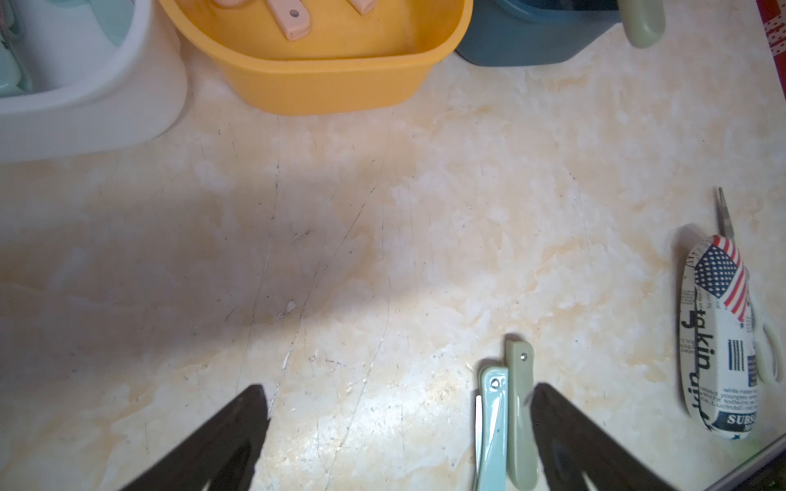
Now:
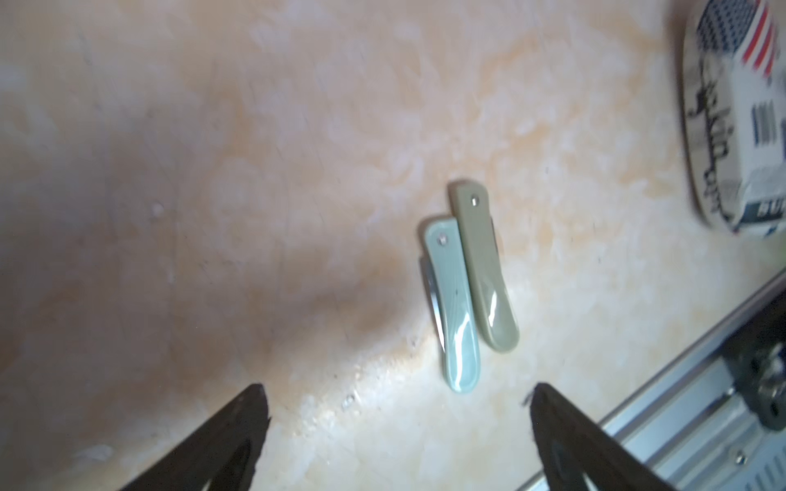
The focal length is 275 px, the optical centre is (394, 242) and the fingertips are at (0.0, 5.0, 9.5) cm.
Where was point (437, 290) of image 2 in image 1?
[483, 424]
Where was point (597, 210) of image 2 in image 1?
[608, 382]
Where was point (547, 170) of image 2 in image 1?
[577, 340]
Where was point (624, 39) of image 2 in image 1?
[643, 254]
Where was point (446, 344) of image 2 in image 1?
[480, 471]
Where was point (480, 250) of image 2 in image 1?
[521, 398]
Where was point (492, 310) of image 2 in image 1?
[521, 453]
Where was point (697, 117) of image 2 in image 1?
[688, 328]
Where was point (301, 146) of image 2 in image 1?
[406, 281]
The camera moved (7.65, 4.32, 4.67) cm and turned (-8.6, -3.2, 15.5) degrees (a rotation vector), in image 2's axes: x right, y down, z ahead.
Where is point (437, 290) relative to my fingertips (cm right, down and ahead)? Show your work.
In image 1: (483, 424)
Lens distortion: small
With the camera's turn undone = (483, 424) rotated by (8.6, 3.2, -15.5) degrees = (531, 344)
Shift in x = 531 − 437 = 94 px
Pixels from centre = 531 − 394 = 137 px
Depth = (focal length × move right − pixels from centre × move ahead) ÷ shift = (275 × 7.65 − 137 × 4.67) ÷ 94 = (2103.75 − 639.79) ÷ 94 = 1463.96 ÷ 94 = 15.6 cm
Right of the camera ≈ 2.4 cm
Down from the camera ≈ 2.5 cm
Offset = (right, down, depth) − fingertips = (2.4, 2.5, 15.6) − (0.0, 5.0, 9.5) = (2.4, -2.5, 6.1) cm
Would closing now pinch that exact spot? no
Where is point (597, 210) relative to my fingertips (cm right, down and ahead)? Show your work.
In image 1: (608, 382)
Lens distortion: small, but non-square pixels can throw off triangulation
Estimated depth ≈ 19.1 cm
Right of the camera ≈ 14.0 cm
Down from the camera ≈ -2.1 cm
Offset = (right, down, depth) − fingertips = (14.0, -2.1, 19.1) − (0.0, 5.0, 9.5) = (14.0, -7.1, 9.6) cm
Would closing now pinch that exact spot? no
